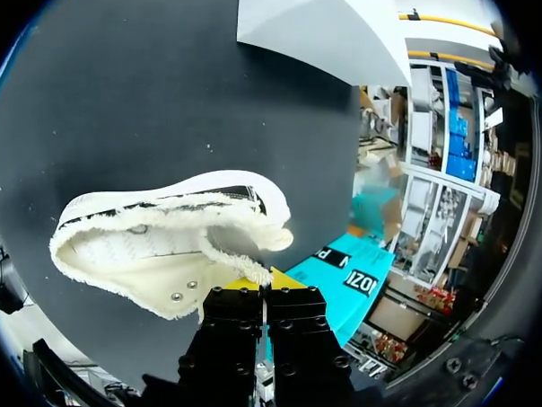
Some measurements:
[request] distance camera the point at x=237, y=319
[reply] ~73mm
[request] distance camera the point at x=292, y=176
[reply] ~295mm
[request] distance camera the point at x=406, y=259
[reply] ~1805mm
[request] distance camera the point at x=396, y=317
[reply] ~2575mm
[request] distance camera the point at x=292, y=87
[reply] ~241mm
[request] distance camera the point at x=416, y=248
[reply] ~1602mm
